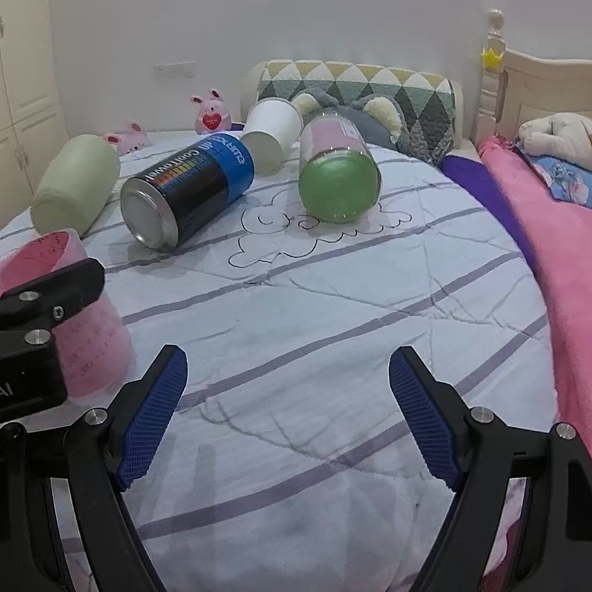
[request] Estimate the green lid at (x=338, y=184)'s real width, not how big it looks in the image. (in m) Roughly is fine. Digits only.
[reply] 0.06
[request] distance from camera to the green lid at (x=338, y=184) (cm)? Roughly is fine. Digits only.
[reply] 24
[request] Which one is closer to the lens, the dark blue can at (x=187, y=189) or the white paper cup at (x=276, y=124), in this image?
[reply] dark blue can
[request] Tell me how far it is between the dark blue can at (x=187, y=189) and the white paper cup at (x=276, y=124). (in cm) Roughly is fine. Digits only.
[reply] 16
